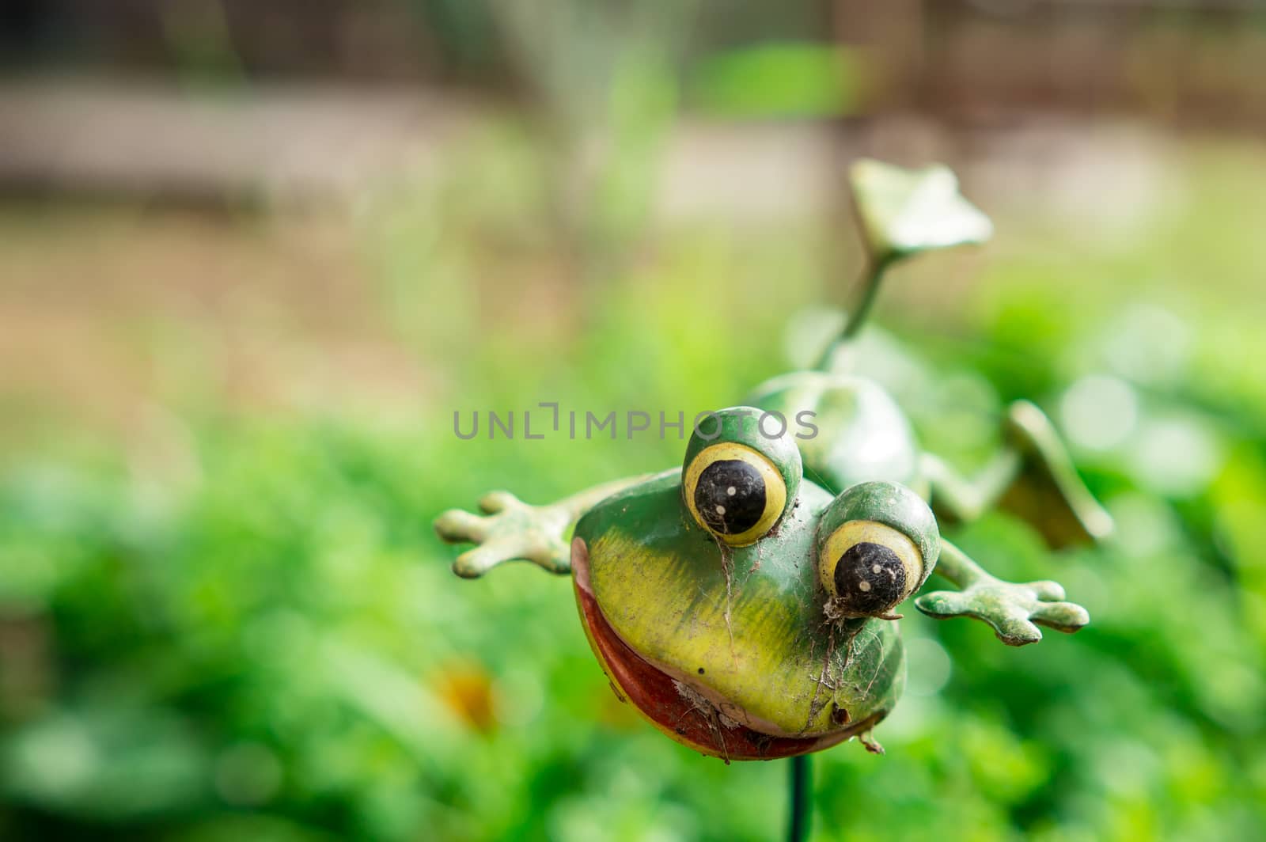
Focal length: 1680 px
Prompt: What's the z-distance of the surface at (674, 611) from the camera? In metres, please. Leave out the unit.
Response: 0.416

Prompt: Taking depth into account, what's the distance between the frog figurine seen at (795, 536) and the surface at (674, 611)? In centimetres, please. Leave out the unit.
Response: 3.6

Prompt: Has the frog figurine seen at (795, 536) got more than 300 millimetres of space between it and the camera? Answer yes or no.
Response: yes

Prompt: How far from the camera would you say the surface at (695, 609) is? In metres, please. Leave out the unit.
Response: 0.415

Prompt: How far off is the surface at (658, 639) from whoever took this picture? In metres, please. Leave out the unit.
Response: 0.415

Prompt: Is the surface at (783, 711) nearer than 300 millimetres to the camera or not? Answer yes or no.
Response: no

